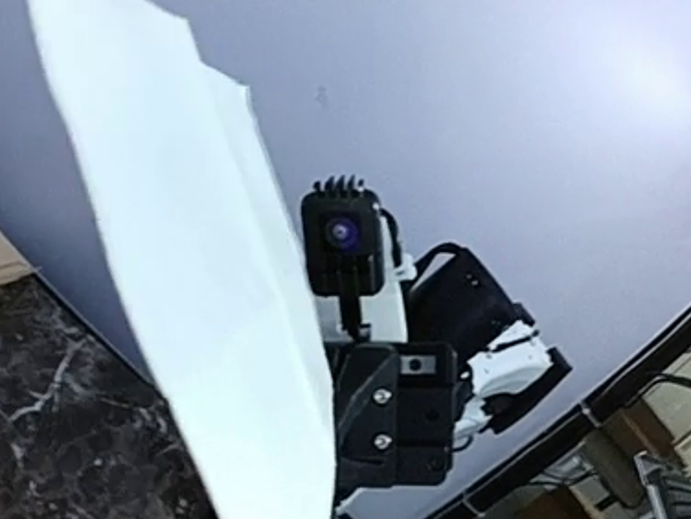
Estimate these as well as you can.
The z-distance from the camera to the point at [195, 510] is 25.3 inches.
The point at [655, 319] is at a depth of 28.7 inches.
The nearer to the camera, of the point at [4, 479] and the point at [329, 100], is the point at [4, 479].
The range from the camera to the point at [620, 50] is 25.6 inches.
